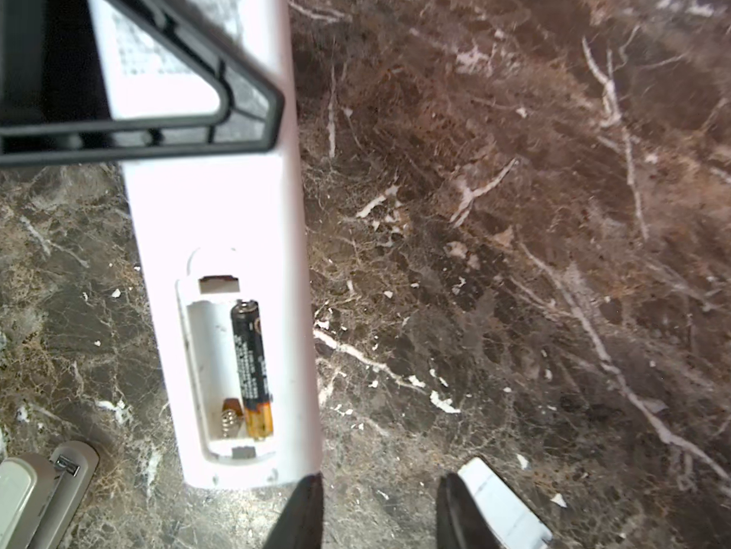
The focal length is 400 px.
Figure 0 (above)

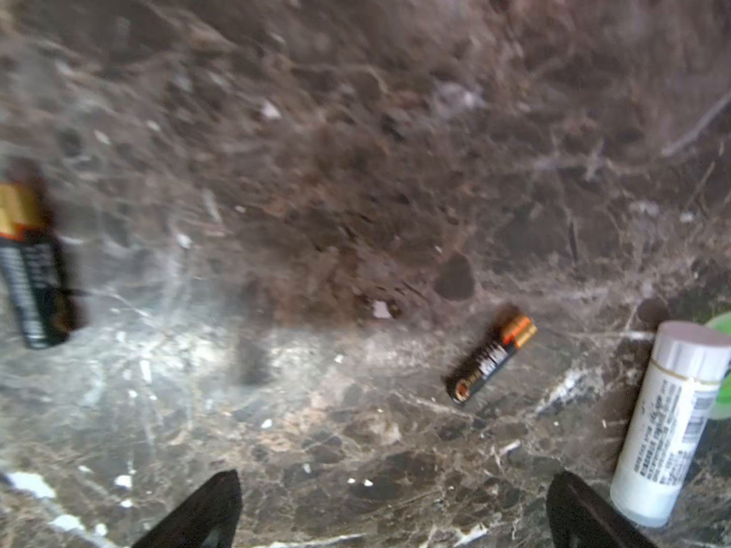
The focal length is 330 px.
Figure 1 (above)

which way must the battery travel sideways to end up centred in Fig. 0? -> Right.
